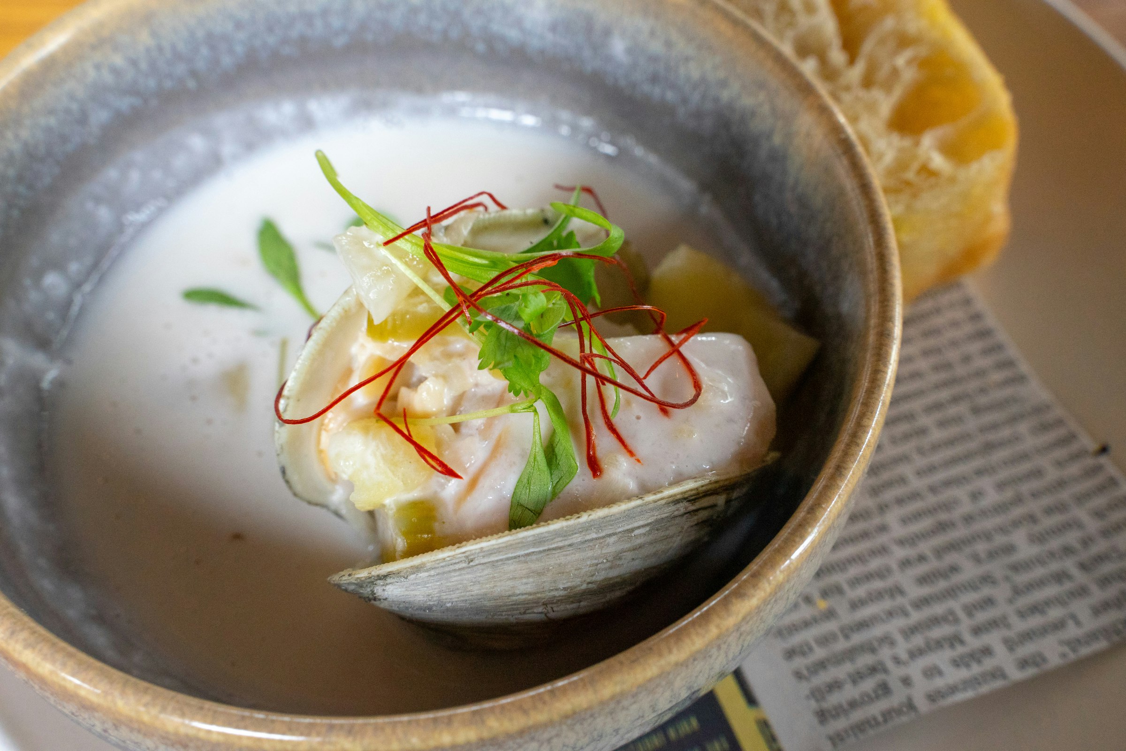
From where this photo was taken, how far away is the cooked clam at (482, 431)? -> 16.0 cm
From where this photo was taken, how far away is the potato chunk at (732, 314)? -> 18.2 cm
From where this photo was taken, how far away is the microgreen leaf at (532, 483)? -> 15.0 cm
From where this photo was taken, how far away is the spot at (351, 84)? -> 22.8 cm
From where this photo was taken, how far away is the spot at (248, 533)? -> 17.4 cm
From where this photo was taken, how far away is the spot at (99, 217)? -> 20.8 cm
